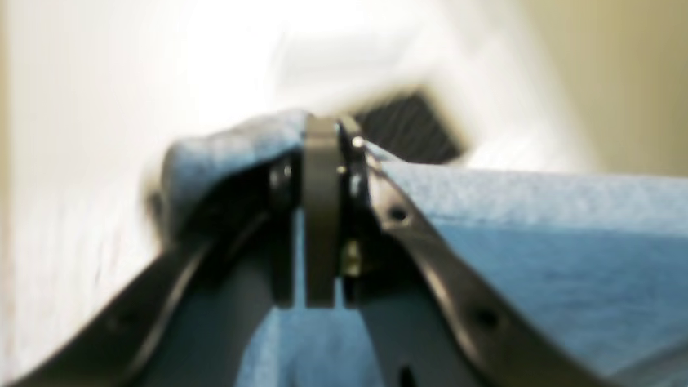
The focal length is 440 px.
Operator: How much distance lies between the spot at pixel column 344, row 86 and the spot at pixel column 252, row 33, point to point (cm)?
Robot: ~16.4 centimetres
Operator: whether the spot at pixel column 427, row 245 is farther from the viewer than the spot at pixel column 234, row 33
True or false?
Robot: false
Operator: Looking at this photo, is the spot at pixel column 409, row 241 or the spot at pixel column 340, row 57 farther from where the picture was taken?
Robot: the spot at pixel column 340, row 57
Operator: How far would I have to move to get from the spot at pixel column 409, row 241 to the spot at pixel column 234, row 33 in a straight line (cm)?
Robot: ~64.5 centimetres
